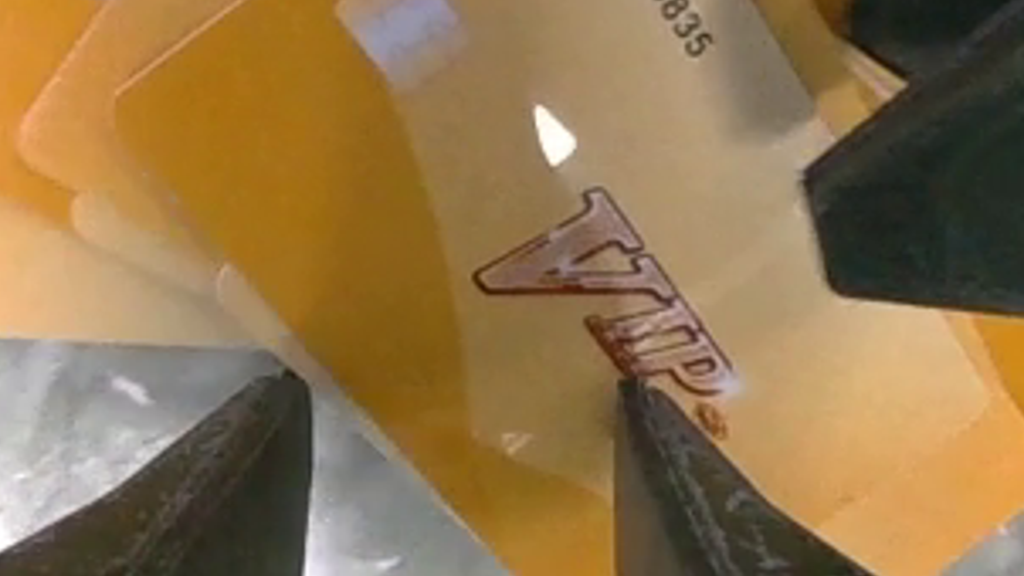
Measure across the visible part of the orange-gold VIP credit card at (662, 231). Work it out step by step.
Real size ≈ 5.4 cm
Opposite edges: (384, 435), (822, 115)
Apparent size = sqrt((822 - 384)^2 + (435 - 115)^2) = 542 px
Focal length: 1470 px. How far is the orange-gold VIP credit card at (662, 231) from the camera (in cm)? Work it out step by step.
Distance from the camera = focal length * real size / apparent size = 1470 * 5.4 / 542 = 14.6 cm
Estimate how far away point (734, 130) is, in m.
0.143
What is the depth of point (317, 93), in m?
0.133
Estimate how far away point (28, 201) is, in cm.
13.7
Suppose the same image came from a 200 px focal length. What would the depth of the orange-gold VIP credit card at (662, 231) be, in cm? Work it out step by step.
Distance from the camera = focal length * real size / apparent size = 200 * 5.4 / 542 = 2.0 cm
